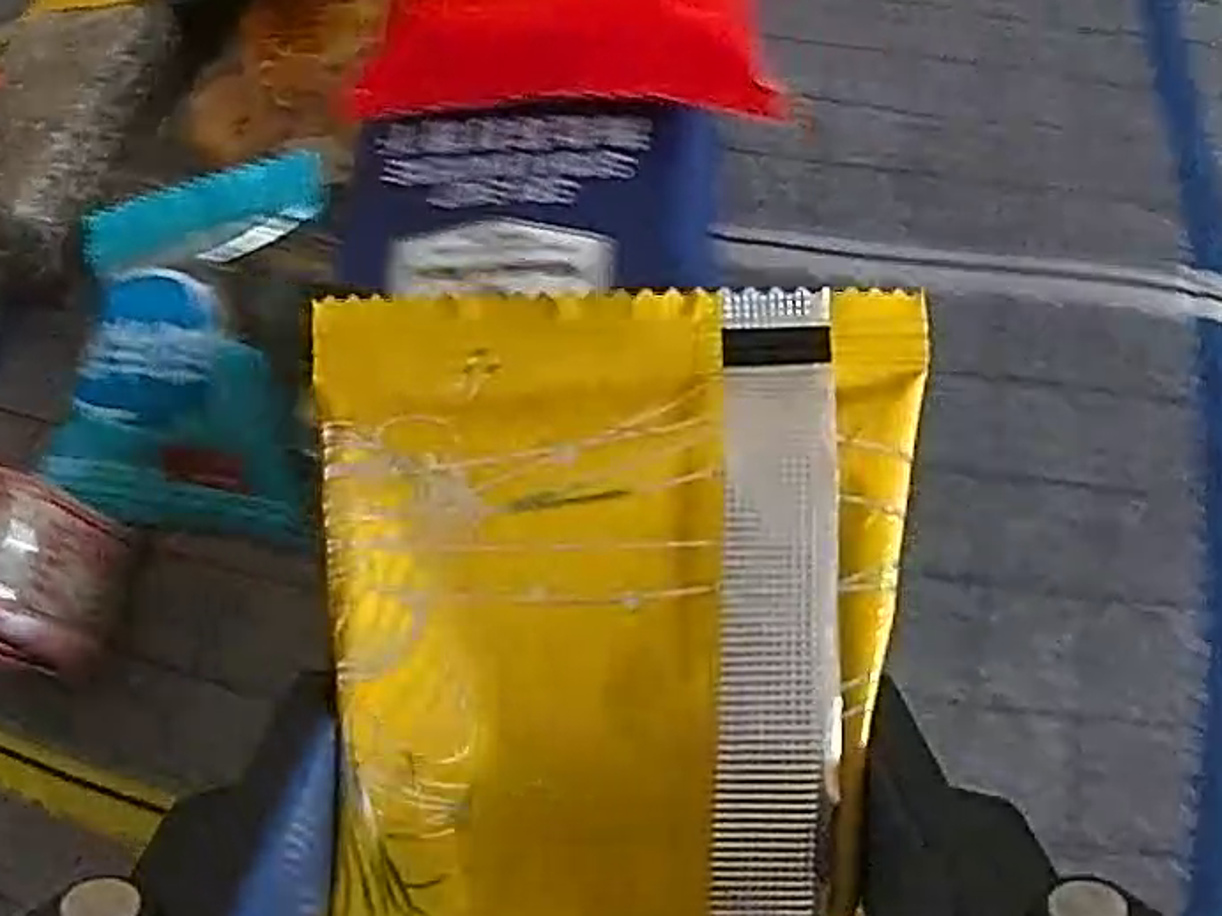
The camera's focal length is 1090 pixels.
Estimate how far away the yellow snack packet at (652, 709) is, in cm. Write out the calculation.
Physical span ≈ 5.5 cm
Opposite edges: (340, 704), (870, 713)
Apparent span = √((870 - 340)² + (713 - 704)²) = 530 px
Distance from the camera = focal length × physical span / apparent span = 1090 × 5.5 / 530 = 11.3 cm
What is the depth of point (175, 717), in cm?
13.9
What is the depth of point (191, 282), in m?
0.15
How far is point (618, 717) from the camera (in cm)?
10.7
